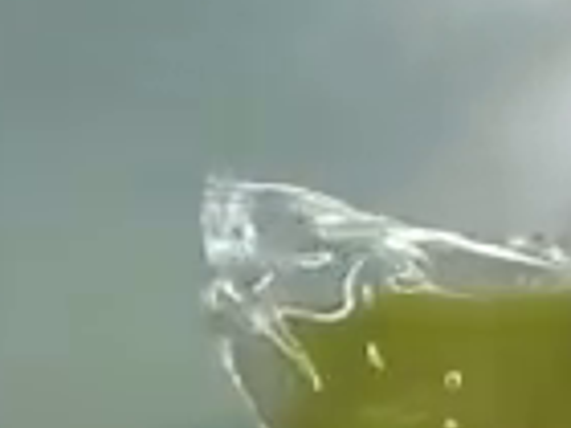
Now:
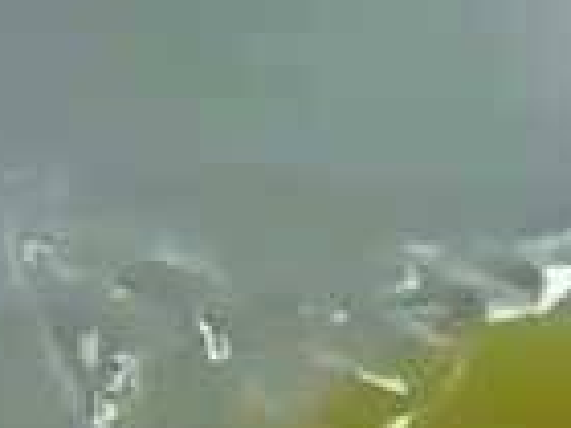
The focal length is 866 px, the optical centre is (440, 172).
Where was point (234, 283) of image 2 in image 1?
hidden
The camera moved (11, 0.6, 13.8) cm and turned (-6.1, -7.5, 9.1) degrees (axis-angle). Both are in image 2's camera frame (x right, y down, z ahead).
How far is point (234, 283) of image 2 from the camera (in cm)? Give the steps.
Match in image 1: hidden, so can't triangulate
Depth ≈ 15.4 cm
